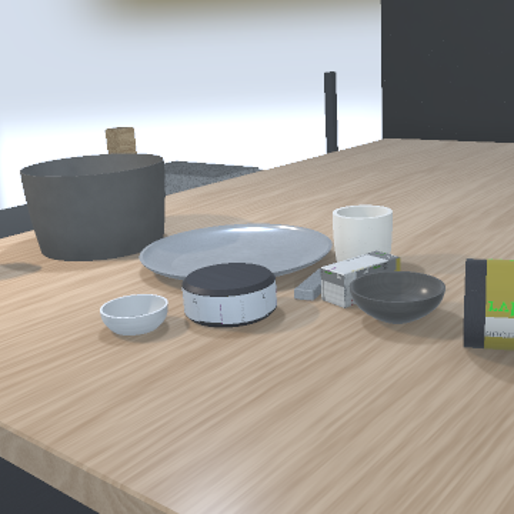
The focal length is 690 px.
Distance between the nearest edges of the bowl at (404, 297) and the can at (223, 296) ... 67 mm
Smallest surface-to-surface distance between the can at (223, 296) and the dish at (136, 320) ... 14 mm
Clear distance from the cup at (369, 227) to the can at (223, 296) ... 105 mm
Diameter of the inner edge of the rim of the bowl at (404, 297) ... 77 mm
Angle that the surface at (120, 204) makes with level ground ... 85 degrees
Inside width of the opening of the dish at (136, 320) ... 55 mm
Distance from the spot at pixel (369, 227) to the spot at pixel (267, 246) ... 169 mm
